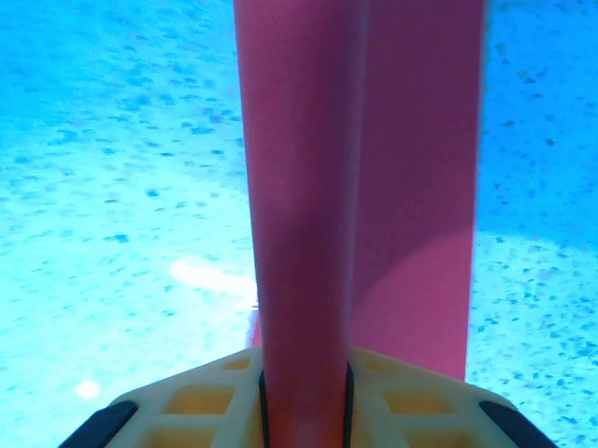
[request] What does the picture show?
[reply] A gripper with a long dark pink object between its fingers, over a speckled blue surface.
[request] Which lies at a shorter distance from the camera: point (205, 172) or the spot at (308, 187)?
[reply] The spot at (308, 187).
[request] Between the spot at (308, 187) and point (96, 330), what's the distance?
[reply] 6.6 inches.
[request] Which would the camera see as farther away: point (86, 189) or point (96, 330)?
[reply] Point (96, 330).
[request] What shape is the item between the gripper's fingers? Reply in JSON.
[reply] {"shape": "long, narrow, rounded strip"}
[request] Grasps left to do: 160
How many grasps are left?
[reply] 160 grasps
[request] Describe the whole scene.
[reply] A long dark pink object rises from between the gripper's fingers at the bottom of the view. A flat panel of the same colour sits just behind it to the right. The background is a bright blue speckled surface with glare on the left and a shadow on the right.
